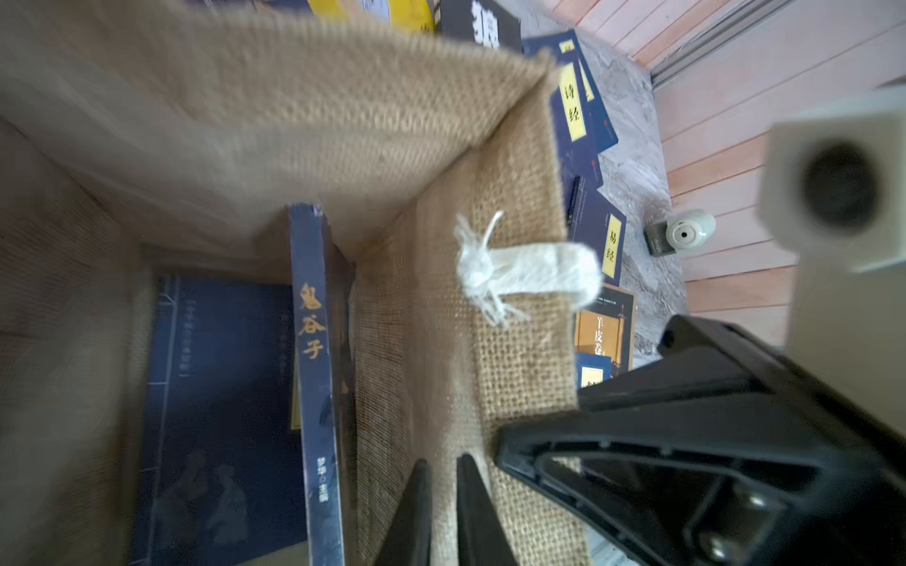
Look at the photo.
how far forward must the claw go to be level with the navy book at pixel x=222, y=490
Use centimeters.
It's 8 centimeters.
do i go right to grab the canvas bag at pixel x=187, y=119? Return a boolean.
false
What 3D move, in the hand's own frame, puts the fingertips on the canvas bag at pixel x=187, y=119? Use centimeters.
You'd move 6 centimeters to the left, 9 centimeters up and 2 centimeters forward.
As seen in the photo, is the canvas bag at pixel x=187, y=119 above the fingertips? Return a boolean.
True.
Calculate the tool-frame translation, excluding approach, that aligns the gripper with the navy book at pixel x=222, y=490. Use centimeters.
To center the navy book at pixel x=222, y=490 on the tool axis, the gripper moves 16 centimeters to the left and 13 centimeters down.
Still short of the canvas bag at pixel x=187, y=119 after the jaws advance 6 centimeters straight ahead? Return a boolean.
false
